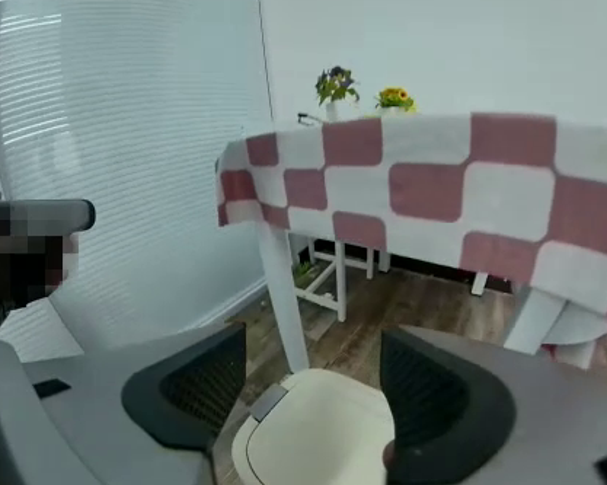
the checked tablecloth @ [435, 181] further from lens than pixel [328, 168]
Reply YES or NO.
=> NO
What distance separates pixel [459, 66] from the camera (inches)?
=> roughly 23.2 inches
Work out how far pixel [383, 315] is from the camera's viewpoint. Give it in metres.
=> roughly 0.992 metres
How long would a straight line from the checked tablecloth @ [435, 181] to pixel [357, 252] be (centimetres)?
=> roughly 121.2 centimetres
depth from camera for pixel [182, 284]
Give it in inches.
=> roughly 34.7 inches
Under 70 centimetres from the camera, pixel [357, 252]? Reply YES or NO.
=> NO
